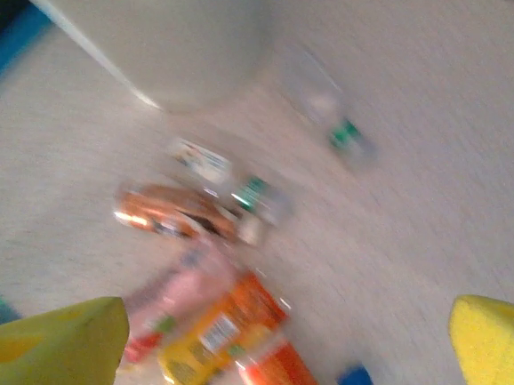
Looking from the camera, on which side of the pink bottle @ x=203, y=276 would you fail to find the blue cap @ x=355, y=380, right or left?
=> left
If you nudge a selection box from the pink bottle @ x=203, y=276 to the orange label @ x=282, y=373 on this image using arrow keys, do you press right or left?
=> right
Rotating the image by a half turn, which half holds the blue cap @ x=355, y=380, right or left?
=> left
Discarding the one that sits higher in the picture, which of the pink bottle @ x=203, y=276 or the orange label @ x=282, y=373 is kept?
=> the orange label
If you convert top-origin pixel y to y-up coordinates using y' = height - y, which has the smaller y', the blue cap @ x=355, y=380 or the pink bottle @ x=203, y=276?
=> the blue cap
